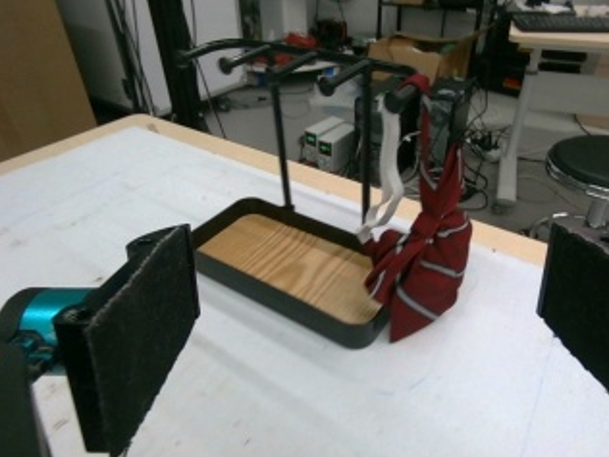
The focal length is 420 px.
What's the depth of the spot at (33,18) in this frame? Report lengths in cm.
170.3
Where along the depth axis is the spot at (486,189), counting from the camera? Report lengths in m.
1.685
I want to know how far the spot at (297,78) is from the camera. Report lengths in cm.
299.0
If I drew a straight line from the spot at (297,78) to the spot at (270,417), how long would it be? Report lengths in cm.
296.3
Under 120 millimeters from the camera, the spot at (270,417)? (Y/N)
N
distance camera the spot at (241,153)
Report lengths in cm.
64.9
